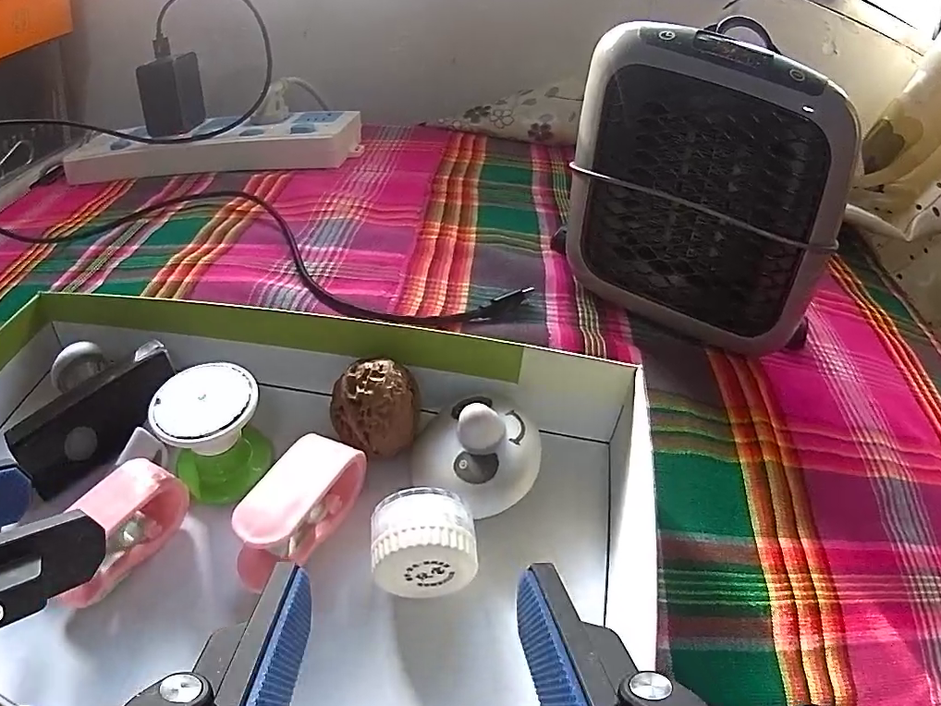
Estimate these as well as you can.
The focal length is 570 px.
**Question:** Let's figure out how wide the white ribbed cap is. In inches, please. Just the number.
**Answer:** 1.0

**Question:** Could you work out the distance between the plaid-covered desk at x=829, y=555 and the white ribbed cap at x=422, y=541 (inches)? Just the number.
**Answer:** 5.7

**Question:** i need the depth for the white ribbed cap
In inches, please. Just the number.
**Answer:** 5.2

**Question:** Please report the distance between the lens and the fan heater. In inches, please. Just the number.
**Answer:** 7.2

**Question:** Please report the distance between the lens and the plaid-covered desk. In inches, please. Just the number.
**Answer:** 6.1

